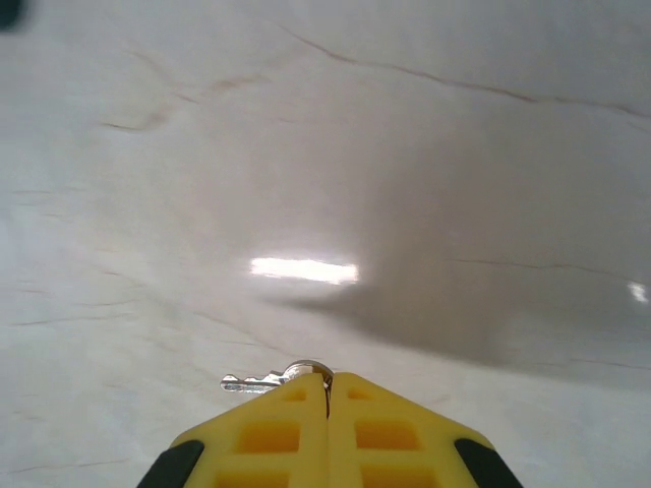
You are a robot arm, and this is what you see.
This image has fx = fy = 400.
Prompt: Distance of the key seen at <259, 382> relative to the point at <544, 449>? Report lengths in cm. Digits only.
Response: 8.1

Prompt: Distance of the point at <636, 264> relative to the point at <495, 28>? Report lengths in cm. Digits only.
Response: 5.1

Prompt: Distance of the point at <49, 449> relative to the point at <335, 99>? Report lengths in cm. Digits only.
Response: 24.5

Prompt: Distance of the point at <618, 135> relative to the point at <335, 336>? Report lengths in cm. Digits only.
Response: 7.6

